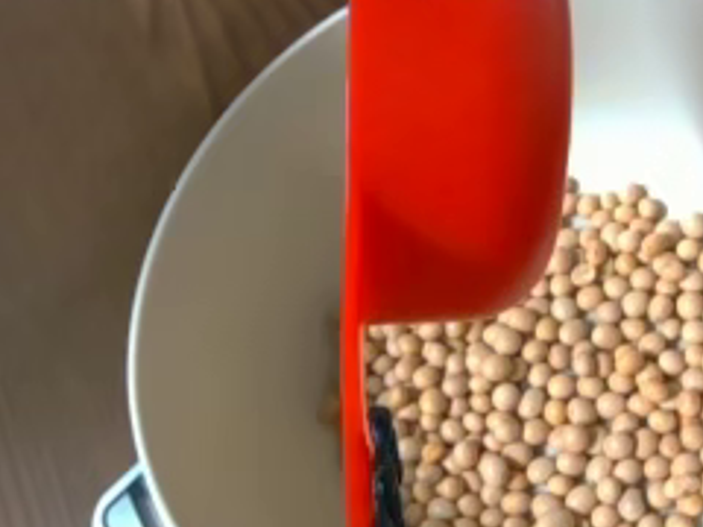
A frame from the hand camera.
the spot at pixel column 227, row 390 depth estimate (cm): 23.9
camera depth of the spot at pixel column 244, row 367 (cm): 24.6
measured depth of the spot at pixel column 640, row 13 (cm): 22.2
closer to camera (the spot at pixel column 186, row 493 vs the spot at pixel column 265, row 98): spot at pixel column 186, row 493
